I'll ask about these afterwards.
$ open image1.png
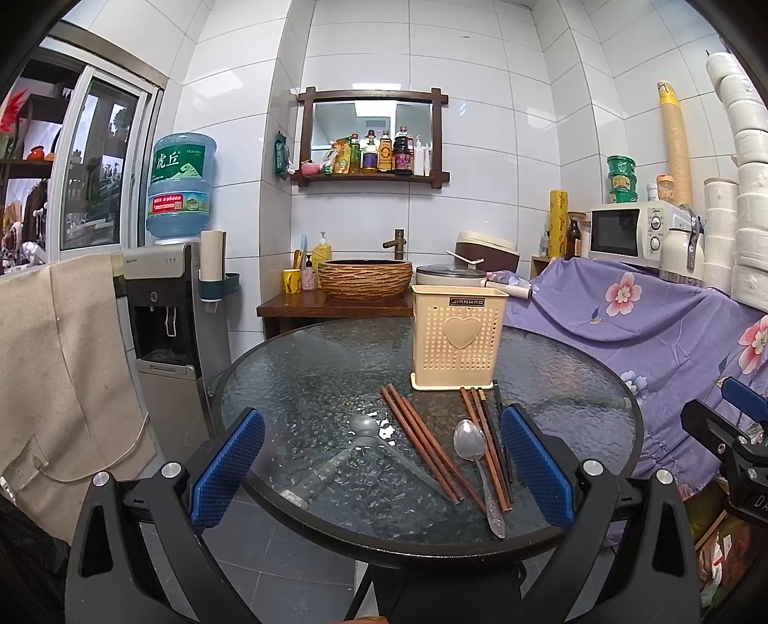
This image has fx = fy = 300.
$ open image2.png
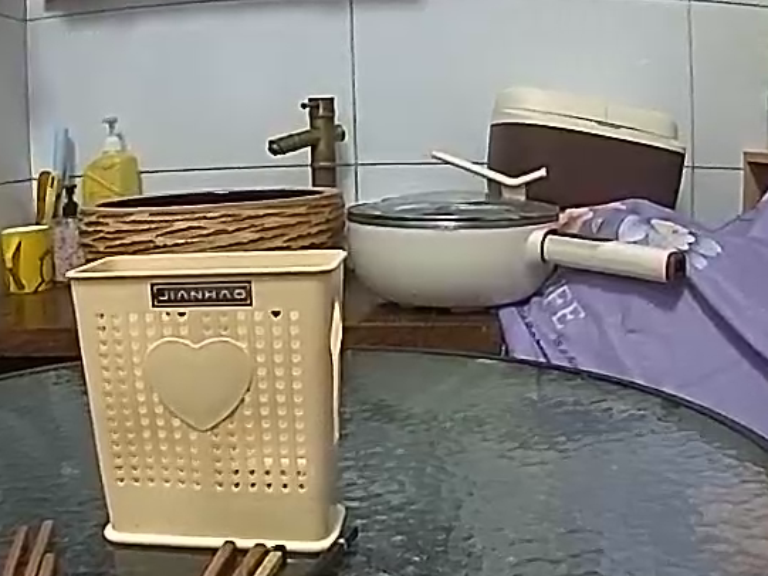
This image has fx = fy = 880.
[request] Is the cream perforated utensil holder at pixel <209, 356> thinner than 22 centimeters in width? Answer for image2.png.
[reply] yes
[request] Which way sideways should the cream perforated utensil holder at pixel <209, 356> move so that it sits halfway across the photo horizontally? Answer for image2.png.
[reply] right
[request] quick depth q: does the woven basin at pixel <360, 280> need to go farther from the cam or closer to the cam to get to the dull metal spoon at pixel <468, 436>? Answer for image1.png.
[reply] closer
